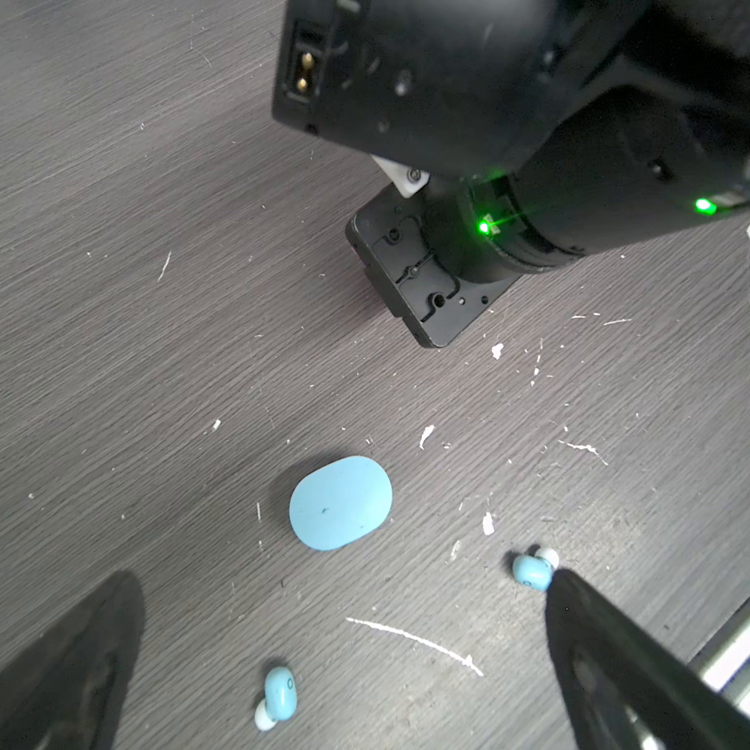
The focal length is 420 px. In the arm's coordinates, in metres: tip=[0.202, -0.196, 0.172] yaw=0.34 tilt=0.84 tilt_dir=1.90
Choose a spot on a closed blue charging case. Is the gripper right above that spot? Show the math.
Closed blue charging case: pixel (340, 501)
Where the gripper would land: (331, 558)
Error right in the picture ≈ 0.005 m
Error up in the picture ≈ 0.028 m
Picture right, in the arm's axes = (cos(yaw), sin(yaw)) = (cos(0.34), sin(0.34)) = (0.943, 0.333)
Picture up, in the arm's axes = (-sin(yaw), cos(yaw)) = (-0.333, 0.943)
Move = error right × picture right + error up × picture up = 0.005 × (0.943, 0.333) + 0.028 × (-0.333, 0.943) = (-0.005, 0.028) m
New position = tip + move = (0.202, -0.196) + (-0.005, 0.028) = (0.197, -0.168) m
Distance to move = √((-0.005)² + 0.028²) = 0.028 m
Lined up (within 0.02 m)? 0.028 ≥ 0.02, so no
